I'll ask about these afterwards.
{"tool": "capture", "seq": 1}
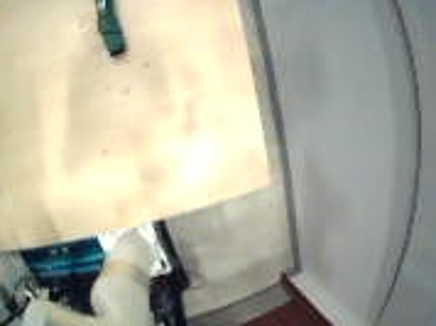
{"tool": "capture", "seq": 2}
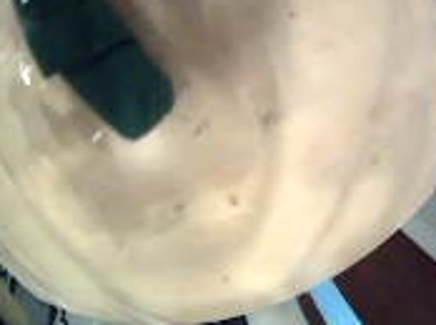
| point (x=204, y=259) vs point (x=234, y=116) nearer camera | point (x=234, y=116) |
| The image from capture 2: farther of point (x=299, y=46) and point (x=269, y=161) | point (x=269, y=161) |
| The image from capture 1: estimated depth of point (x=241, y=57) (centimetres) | 36.1 |
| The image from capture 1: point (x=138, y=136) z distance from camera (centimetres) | 34.1 |
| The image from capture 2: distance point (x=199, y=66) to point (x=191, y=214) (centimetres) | 9.7 |
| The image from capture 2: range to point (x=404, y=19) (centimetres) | 6.5 |
